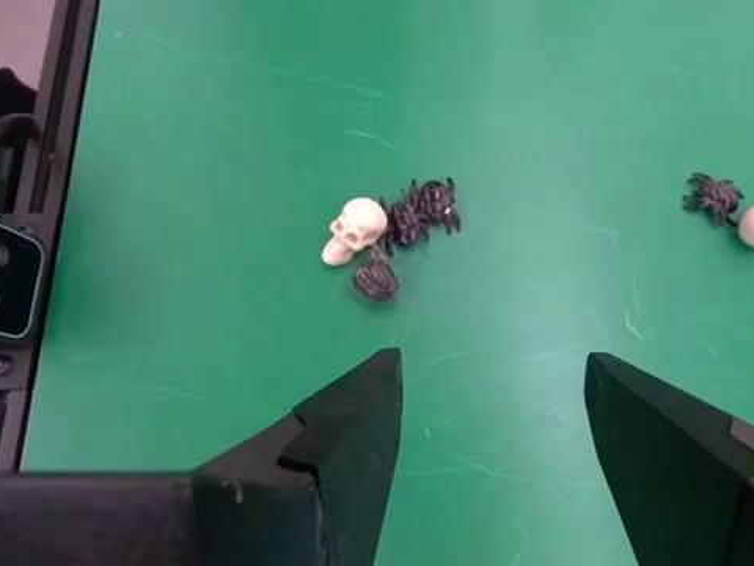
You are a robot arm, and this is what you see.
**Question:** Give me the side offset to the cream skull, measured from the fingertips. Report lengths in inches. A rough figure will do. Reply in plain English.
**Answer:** Looks like 2 inches to the left.

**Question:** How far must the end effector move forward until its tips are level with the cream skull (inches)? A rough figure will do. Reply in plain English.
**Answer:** The cream skull: 5 inches.

